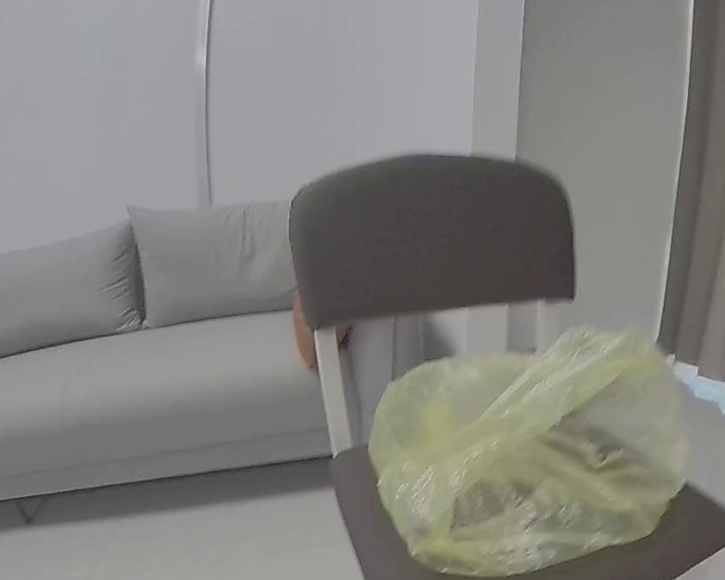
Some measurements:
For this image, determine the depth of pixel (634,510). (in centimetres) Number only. 30.6
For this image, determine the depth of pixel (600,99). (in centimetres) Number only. 176.2
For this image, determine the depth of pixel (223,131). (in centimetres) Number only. 177.8
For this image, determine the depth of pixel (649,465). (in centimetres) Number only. 34.9
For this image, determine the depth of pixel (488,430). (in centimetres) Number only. 36.3
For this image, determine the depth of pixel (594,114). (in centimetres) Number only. 177.3
